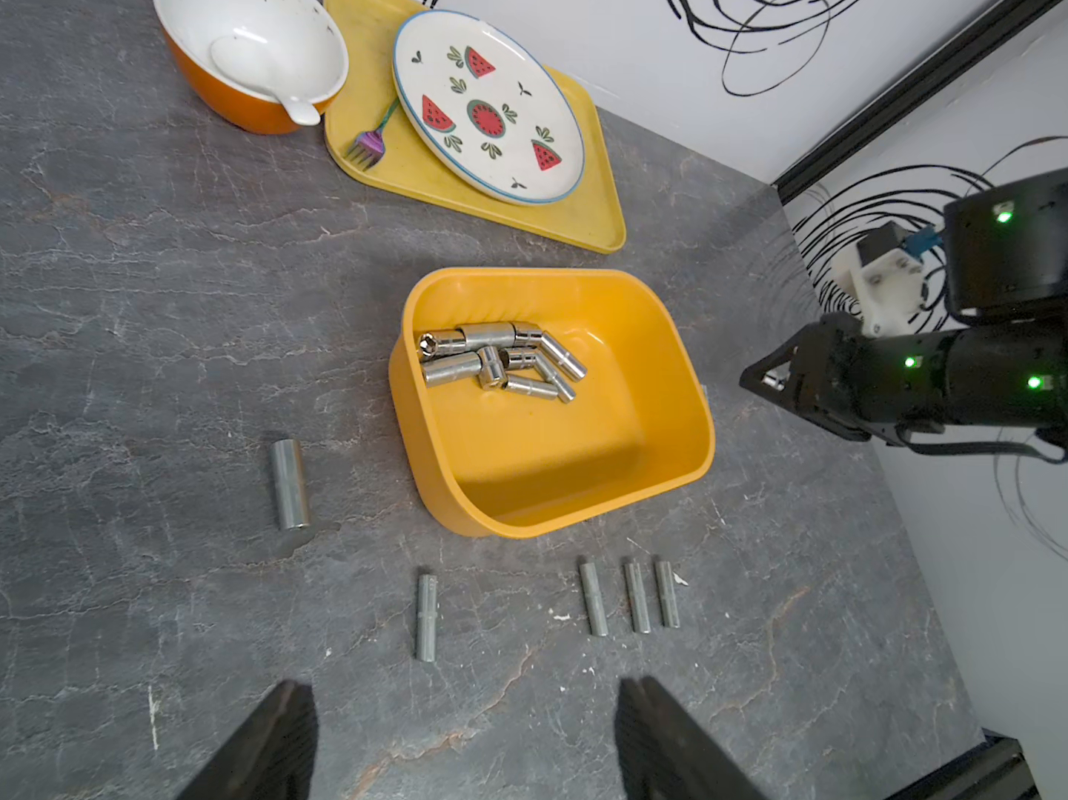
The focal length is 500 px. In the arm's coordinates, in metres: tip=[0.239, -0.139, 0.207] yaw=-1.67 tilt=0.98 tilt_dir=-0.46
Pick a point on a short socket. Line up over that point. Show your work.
Short socket: at (456, 367)
Where the gripper would land: (282, 671)
Error right in the image ≈ 0.090 m
Error up in the image ≈ 0.181 m
Image right, in the arm's axes = (cos(yaw), sin(yaw)) = (cos(-1.67), sin(-1.67)) = (-0.099, -0.995)
Image up, in the arm's axes = (-sin(yaw), cos(yaw)) = (0.995, -0.099)
Move = error right × image right + error up × image up = 0.090 × (-0.099, -0.995) + 0.181 × (0.995, -0.099) = (0.171, -0.107) m
Goal = tip + move = (0.239, -0.139) + (0.171, -0.107) = (0.410, -0.246) m
Length of the move = √(0.171² + (-0.107)²) = 0.202 m
Lined up before moving (within 0.02 m)? 0.202 ≥ 0.02, so no
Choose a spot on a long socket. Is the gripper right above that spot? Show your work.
Long socket: at (288, 475)
Where the gripper would land: (282, 671)
Error right in the image ≈ -0.012 m
Error up in the image ≈ 0.093 m
Image right, in the arm's axes = (cos(yaw), sin(yaw)) = (cos(-1.67), sin(-1.67)) = (-0.099, -0.995)
Image up, in the arm's axes = (-sin(yaw), cos(yaw)) = (0.995, -0.099)
Move = error right × image right + error up × image up = -0.012 × (-0.099, -0.995) + 0.093 × (0.995, -0.099) = (0.094, 0.003) m
Goal = tip + move = (0.239, -0.139) + (0.094, 0.003) = (0.333, -0.136) m
Length of the move = √(0.094² + 0.003²) = 0.094 m
Lined up (within 0.02 m)? 0.094 ≥ 0.02, so no
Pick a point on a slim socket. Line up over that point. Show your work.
Slim socket: at (551, 346)
Where the gripper would land: (282, 671)
Error right in the image ≈ 0.174 m
Error up in the image ≈ 0.220 m
Image right, in the arm's axes = (cos(yaw), sin(yaw)) = (cos(-1.67), sin(-1.67)) = (-0.099, -0.995)
Image up, in the arm's axes = (-sin(yaw), cos(yaw)) = (0.995, -0.099)
Move = error right × image right + error up × image up = 0.174 × (-0.099, -0.995) + 0.220 × (0.995, -0.099) = (0.202, -0.195) m
Goal = tip + move = (0.239, -0.139) + (0.202, -0.195) = (0.441, -0.334) m
Length of the move = √(0.202² + (-0.195)²) = 0.281 m
Lined up before moving (within 0.02 m)? 0.281 ≥ 0.02, so no
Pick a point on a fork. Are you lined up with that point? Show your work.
Fork: at (362, 155)
Where the gripper would land: (282, 671)
Error right in the image ≈ 0.010 m
Error up in the image ≈ 0.343 m
Image right, in the arm's axes = (cos(yaw), sin(yaw)) = (cos(-1.67), sin(-1.67)) = (-0.099, -0.995)
Image up, in the arm's axes = (-sin(yaw), cos(yaw)) = (0.995, -0.099)
Move = error right × image right + error up × image up = 0.010 × (-0.099, -0.995) + 0.343 × (0.995, -0.099) = (0.340, -0.044) m
Goal = tip + move = (0.239, -0.139) + (0.340, -0.044) = (0.579, -0.183) m
Length of the move = √(0.340² + (-0.044)²) = 0.343 m
Lined up (within 0.02 m)? 0.343 ≥ 0.02, so no
